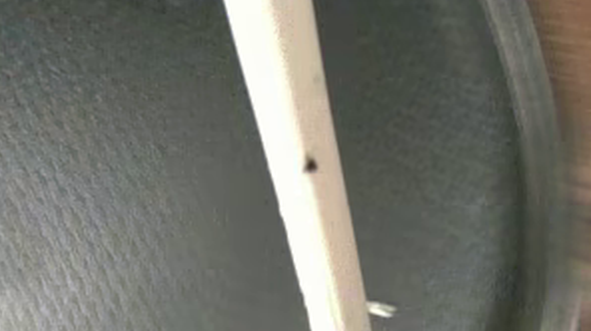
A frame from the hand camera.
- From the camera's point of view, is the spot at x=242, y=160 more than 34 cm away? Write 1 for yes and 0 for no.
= 0
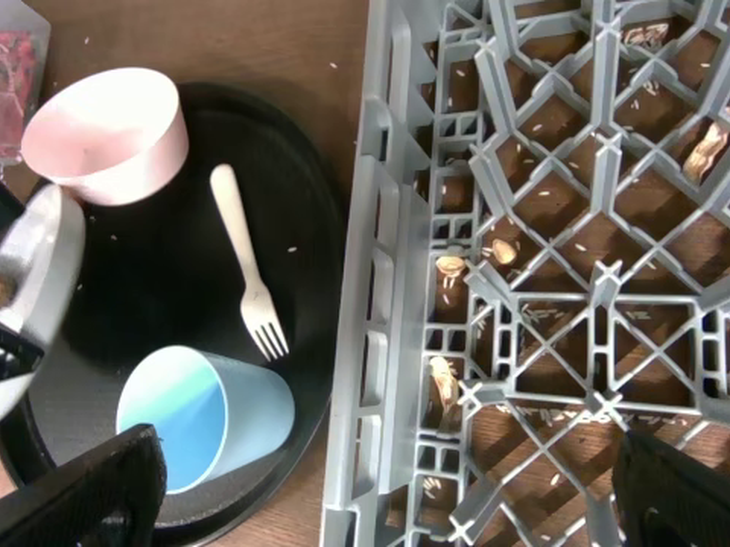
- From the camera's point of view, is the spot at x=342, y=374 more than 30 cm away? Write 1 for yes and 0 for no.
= 0
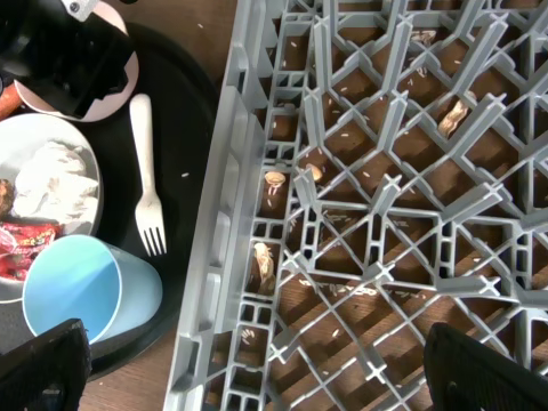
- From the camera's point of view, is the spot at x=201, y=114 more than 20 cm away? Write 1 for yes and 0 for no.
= 1
